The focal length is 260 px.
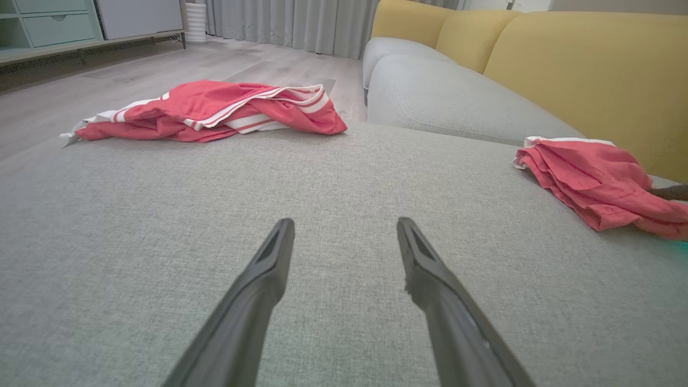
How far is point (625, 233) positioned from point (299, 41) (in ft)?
12.530

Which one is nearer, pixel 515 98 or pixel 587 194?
pixel 587 194

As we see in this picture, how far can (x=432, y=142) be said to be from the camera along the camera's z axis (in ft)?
1.228

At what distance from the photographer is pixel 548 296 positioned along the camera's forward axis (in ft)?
0.589

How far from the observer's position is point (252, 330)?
0.066m

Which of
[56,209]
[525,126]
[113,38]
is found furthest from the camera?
[113,38]

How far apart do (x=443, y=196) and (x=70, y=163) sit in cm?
36.1

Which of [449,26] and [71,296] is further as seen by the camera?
[449,26]

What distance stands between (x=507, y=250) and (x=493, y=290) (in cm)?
4.6

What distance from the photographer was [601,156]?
0.287 meters

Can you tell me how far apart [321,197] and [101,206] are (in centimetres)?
17.0

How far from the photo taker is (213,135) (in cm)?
29.0

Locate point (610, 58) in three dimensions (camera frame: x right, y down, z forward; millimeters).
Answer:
(763, -422, 708)

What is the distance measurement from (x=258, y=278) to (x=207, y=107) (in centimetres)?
29.5

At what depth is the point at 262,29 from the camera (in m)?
3.253

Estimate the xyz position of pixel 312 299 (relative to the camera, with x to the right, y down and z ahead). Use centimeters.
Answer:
(-1.9, 5.7, 15.9)

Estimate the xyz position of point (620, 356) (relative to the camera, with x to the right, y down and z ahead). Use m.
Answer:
(0.173, 0.095, 0.154)

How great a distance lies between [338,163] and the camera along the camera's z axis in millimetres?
279

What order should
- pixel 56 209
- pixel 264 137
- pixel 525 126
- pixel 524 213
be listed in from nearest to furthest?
pixel 56 209 < pixel 524 213 < pixel 264 137 < pixel 525 126

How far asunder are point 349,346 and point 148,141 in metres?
0.296

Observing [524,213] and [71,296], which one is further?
[524,213]

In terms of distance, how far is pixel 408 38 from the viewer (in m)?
2.477

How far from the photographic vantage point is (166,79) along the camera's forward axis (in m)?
1.635
